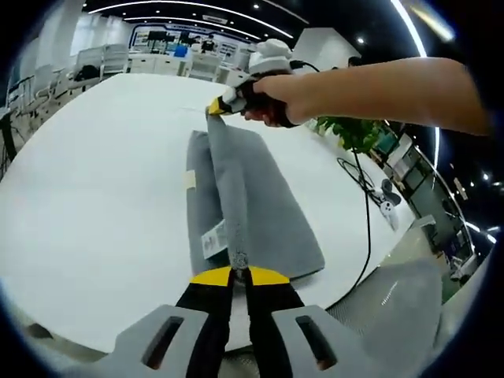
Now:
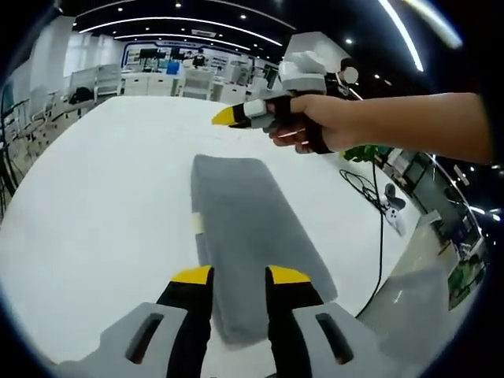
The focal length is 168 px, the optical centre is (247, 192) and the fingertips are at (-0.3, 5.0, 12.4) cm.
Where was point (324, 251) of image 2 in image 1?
[314, 226]
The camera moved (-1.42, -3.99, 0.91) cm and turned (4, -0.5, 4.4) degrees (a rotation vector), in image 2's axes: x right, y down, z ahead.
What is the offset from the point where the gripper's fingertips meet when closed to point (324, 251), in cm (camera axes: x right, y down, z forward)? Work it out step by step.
Match in image 1: (314, 226)
Lens distortion: too large to triangulate
Depth ≈ 28.7 cm
Right of the camera ≈ 14.9 cm
Down from the camera ≈ 11.5 cm
From the fingertips = (right, down, depth) - fingertips = (14.9, 11.5, 28.7) - (-0.3, 5.0, 12.4) = (15.2, 6.5, 16.3) cm
Between the fingers? no
